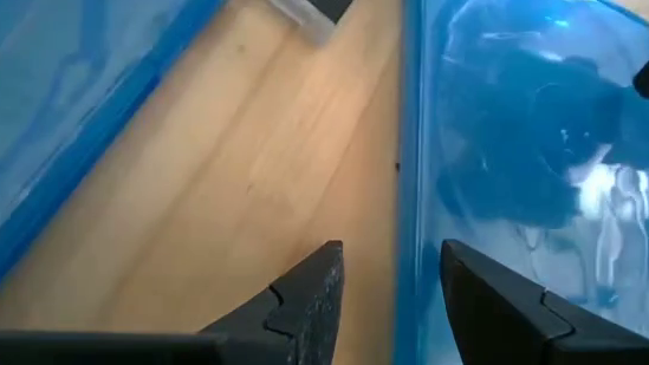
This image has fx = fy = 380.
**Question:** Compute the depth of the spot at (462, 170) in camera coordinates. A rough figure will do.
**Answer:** I'd say 13 centimetres.

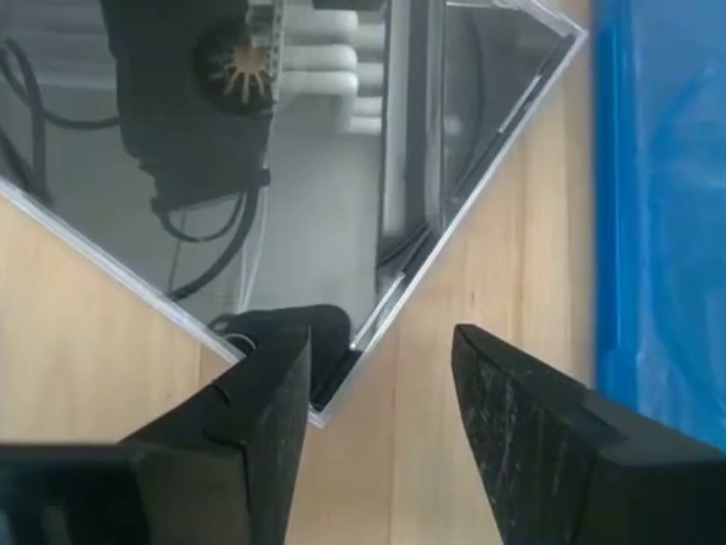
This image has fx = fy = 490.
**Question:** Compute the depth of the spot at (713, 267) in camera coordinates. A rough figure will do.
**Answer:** I'd say 14 centimetres.

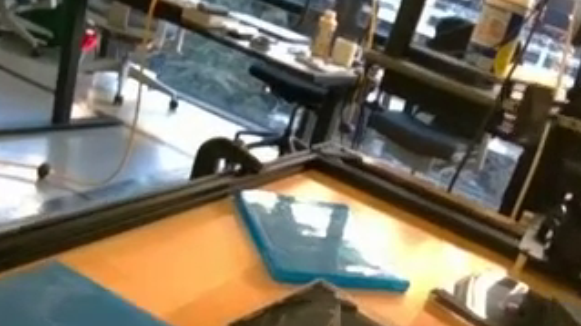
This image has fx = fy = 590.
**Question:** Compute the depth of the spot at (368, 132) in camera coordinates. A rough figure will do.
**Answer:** I'd say 265 centimetres.

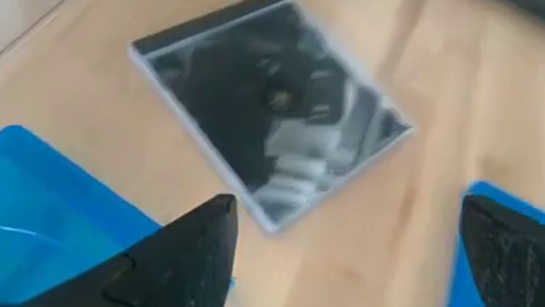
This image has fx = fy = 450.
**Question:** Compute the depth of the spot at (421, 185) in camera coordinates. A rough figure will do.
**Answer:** I'd say 28 centimetres.

